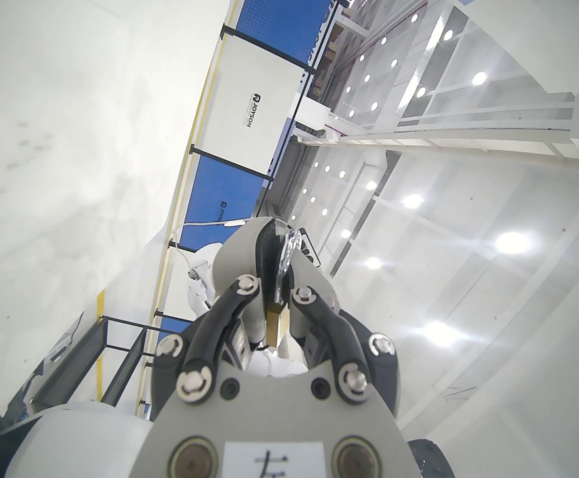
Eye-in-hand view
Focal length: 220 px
> When you look at this photo, can you tell me which of the two, the surface at (x=459, y=276) or the surface at (x=372, y=295), is positioned farther away from the camera that took it? Reply in plain English.
My answer is the surface at (x=372, y=295).
> If you measured from the camera, would the surface at (x=508, y=355) or the surface at (x=118, y=152) be closer? Reply in plain English.
The surface at (x=118, y=152) is nearer.
> From the camera, how far is the surface at (x=253, y=28)? Roughly is fine. Reply in plain English.
It's about 2.4 metres away.
